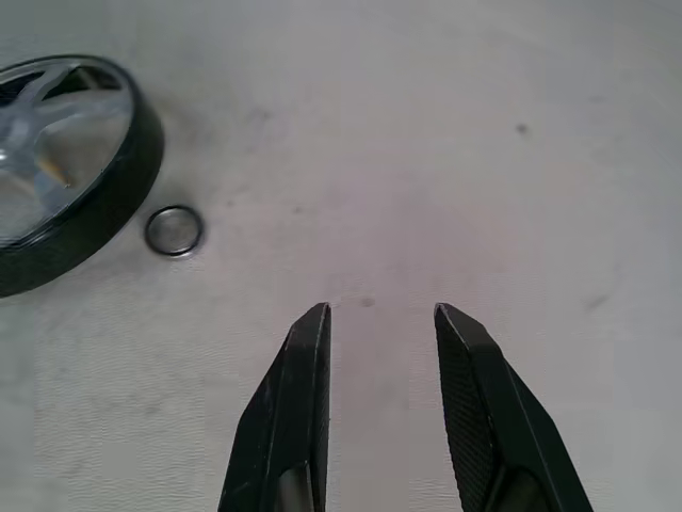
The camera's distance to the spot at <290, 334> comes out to 8.5 cm.
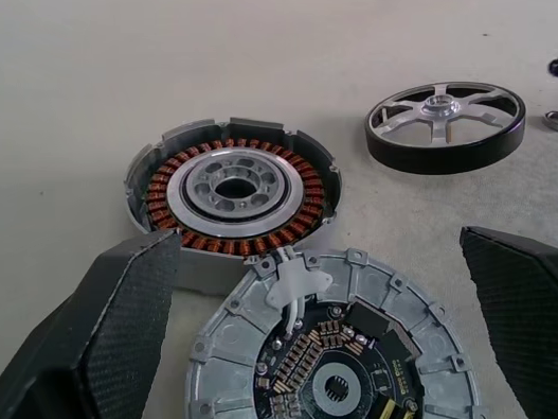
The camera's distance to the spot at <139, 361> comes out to 7.5 cm.
